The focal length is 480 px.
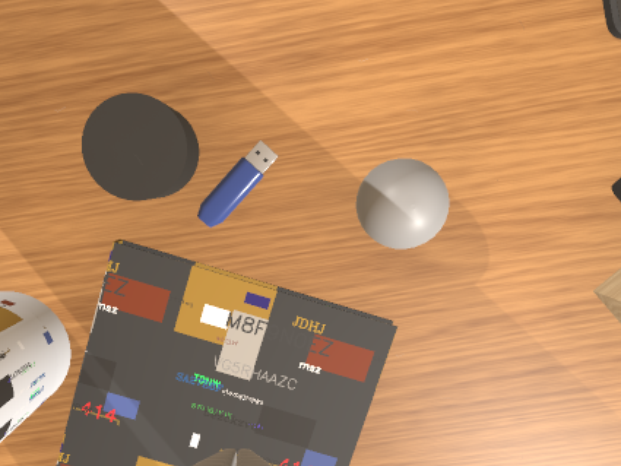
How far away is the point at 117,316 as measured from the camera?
0.24m

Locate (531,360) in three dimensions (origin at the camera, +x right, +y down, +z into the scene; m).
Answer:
(0.119, 0.069, 0.267)

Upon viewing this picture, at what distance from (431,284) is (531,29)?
135 mm

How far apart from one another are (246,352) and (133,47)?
16.5 centimetres

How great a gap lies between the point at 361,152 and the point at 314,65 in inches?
1.95

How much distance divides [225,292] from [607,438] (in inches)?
8.93

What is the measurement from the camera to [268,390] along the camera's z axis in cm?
25.0

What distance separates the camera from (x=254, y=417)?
252 mm

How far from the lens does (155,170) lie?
215 mm

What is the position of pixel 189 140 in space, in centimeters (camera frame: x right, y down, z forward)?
(-5.7, -4.2, 22.1)

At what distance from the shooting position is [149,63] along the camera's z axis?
23.9cm

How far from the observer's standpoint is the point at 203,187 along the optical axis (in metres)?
0.25

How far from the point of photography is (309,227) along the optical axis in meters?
0.25

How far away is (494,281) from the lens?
0.857 feet

